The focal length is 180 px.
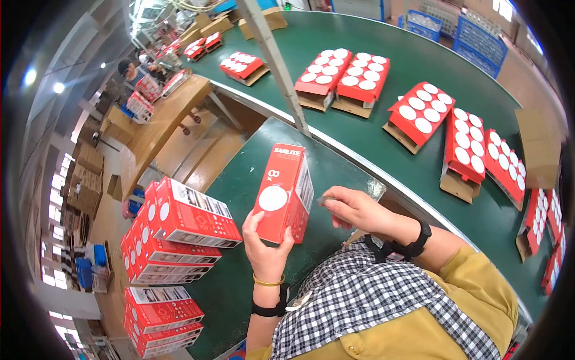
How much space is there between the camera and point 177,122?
1135 millimetres

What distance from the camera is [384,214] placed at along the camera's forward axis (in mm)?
273

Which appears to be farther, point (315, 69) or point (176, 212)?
point (315, 69)

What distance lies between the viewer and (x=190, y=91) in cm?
123.8

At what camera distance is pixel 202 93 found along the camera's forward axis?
1.16 m

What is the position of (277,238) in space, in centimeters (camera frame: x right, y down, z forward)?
(-2.7, 9.7, 29.7)

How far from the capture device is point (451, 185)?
51.3 cm

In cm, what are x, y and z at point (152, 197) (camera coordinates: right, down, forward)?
(-42.5, 5.2, 43.2)

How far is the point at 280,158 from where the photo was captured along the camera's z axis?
0.34 meters

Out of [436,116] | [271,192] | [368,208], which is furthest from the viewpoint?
[436,116]

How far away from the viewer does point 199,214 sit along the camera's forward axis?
0.50 metres

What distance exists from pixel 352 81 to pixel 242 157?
0.59m

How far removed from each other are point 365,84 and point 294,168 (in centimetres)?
59.8

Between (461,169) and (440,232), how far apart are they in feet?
1.41

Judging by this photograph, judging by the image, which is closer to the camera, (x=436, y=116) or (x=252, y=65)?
(x=436, y=116)

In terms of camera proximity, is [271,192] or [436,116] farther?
[436,116]

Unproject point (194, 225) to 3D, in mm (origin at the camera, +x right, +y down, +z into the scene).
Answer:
(-273, 123, 440)

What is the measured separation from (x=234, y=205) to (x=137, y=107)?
4.995ft

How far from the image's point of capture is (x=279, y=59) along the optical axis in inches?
16.70

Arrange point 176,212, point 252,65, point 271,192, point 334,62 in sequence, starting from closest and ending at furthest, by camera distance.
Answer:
point 271,192 < point 176,212 < point 334,62 < point 252,65

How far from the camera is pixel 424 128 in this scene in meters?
0.54

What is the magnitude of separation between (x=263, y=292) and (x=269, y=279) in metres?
0.03

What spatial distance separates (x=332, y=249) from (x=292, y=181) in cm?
34.0
